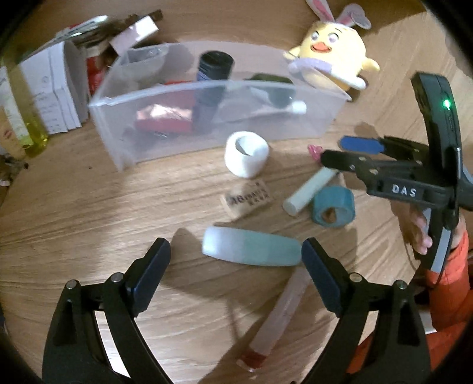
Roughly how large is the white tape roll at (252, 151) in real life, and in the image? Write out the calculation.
Real size ≈ 4.3 cm
Edges: (242, 177), (250, 132)
Size in pixels = √((250 - 242)² + (177 - 132)²) = 46 px
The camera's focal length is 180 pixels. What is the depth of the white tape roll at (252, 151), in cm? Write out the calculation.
Depth = focal length × real size / size in pixels = 180 × 4.3 / 46 = 16.8 cm
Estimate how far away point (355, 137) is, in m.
0.184
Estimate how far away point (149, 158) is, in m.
0.154
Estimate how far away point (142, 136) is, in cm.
12.8
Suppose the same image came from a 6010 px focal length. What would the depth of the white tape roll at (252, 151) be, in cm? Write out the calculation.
Depth = focal length × real size / size in pixels = 6010 × 4.3 / 46 = 561.8 cm
